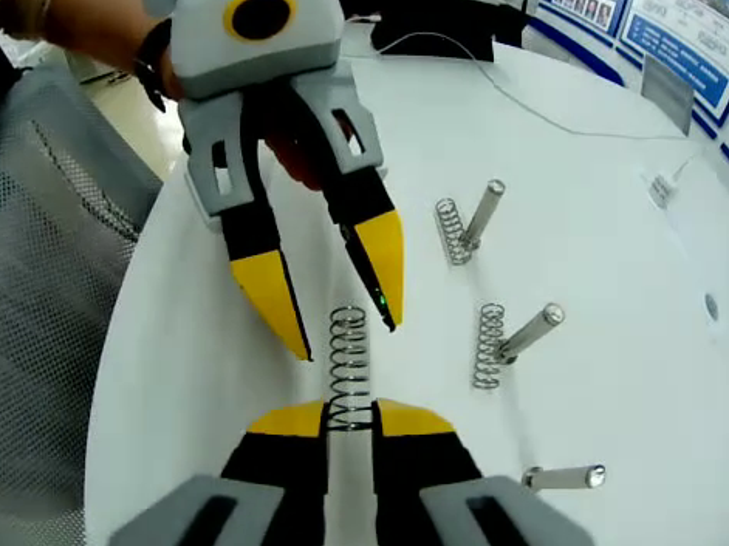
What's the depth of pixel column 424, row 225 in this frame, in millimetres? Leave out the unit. 238
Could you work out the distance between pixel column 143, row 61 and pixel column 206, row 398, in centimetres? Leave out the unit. 22.2
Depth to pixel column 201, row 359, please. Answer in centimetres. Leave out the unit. 16.8
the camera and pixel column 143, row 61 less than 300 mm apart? yes
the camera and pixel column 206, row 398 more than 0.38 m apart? no
